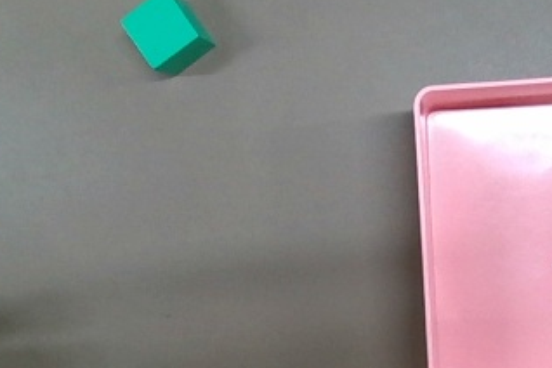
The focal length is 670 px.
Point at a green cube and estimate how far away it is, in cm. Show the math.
Location: (164, 26)
Opposite edges: (144, 0), (190, 65)
Apparent size = √((190 − 144)² + (65 − 0)²) = 80 px
Real size ≈ 6.4 cm
Distance = focal length × real size ÷ apparent size = 670 × 6.4 ÷ 80 = 53.6 cm
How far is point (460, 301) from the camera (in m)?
0.628
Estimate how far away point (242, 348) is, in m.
0.651
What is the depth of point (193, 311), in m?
0.648
